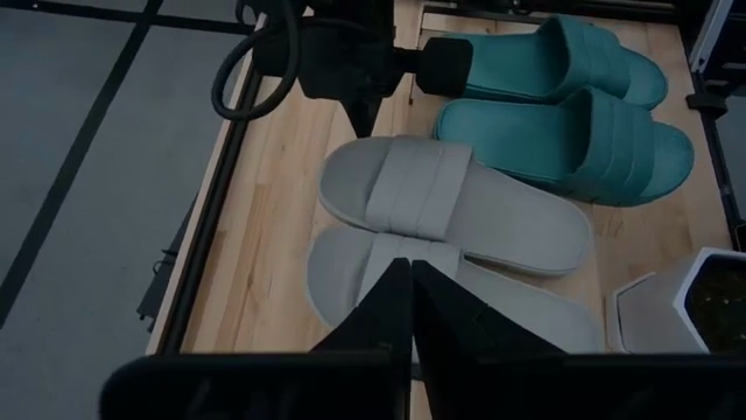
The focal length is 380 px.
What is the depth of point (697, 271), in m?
0.374
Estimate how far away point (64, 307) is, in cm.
130.4
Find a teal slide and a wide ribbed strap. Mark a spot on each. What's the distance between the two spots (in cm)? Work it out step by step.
Teal slide: at (586, 147), depth ≈ 35.4 cm
Wide ribbed strap: at (413, 200), depth ≈ 32.1 cm
Difference in the image plane ≈ 17.5 cm
Depth difference = 35.4 - 32.1 = 3.3 cm
Total distance = √(difference in the image plane² + depth difference²) = √(17.5² + 3.3²) = 17.8 cm
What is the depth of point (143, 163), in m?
1.521
